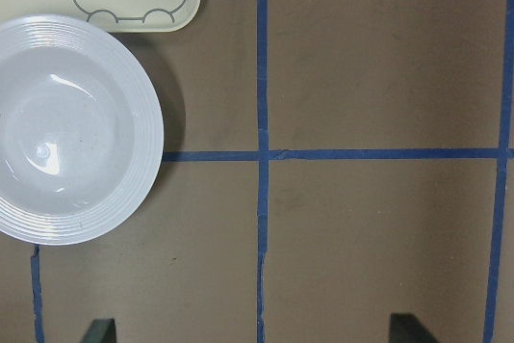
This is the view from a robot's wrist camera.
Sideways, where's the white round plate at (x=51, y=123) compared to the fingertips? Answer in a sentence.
Relative to the jaws, the side-to-side position of the white round plate at (x=51, y=123) is 18.3 cm left.
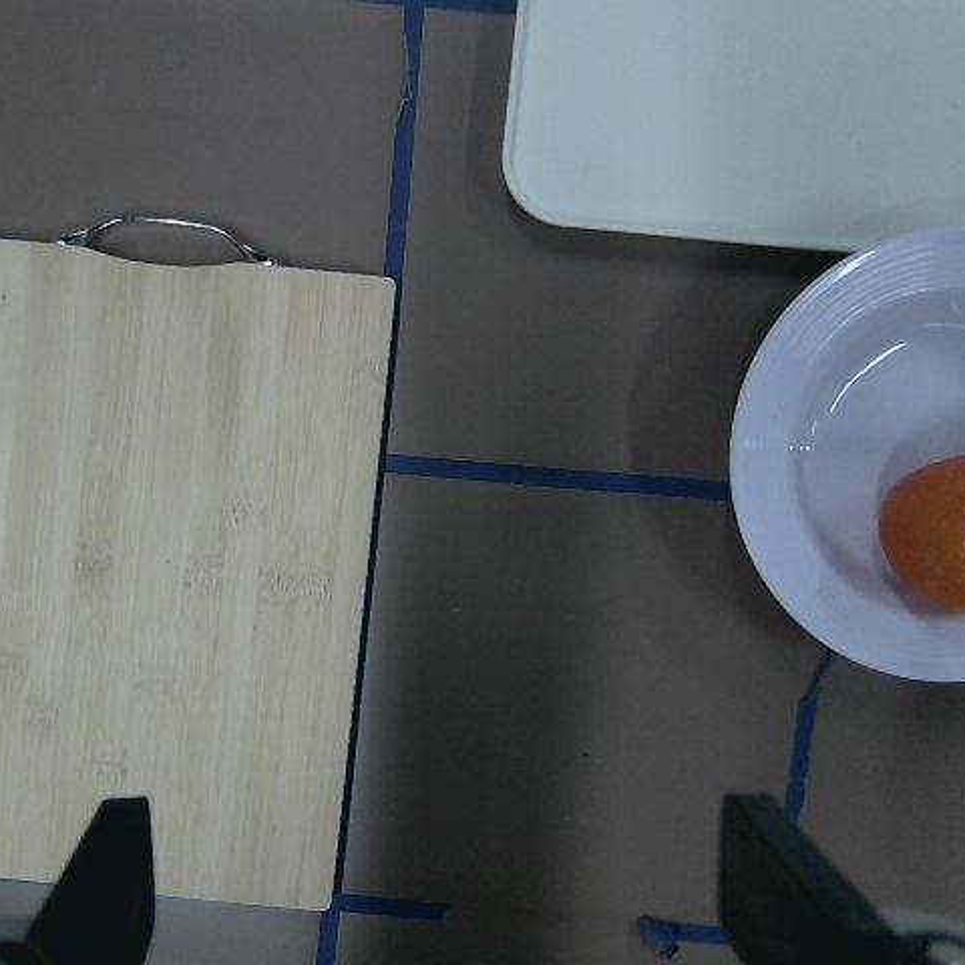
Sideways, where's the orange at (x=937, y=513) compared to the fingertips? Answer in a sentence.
Relative to the jaws, the side-to-side position of the orange at (x=937, y=513) is 26.2 cm right.
